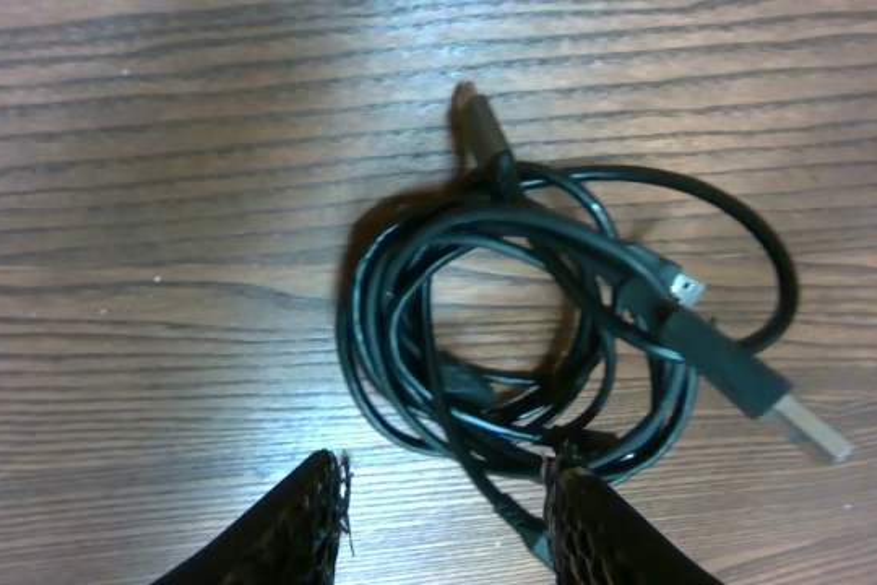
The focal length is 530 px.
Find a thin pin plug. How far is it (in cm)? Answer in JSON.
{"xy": [814, 436], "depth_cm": 9.4}
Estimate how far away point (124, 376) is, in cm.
16.9
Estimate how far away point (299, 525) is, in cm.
7.4
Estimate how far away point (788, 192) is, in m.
0.20
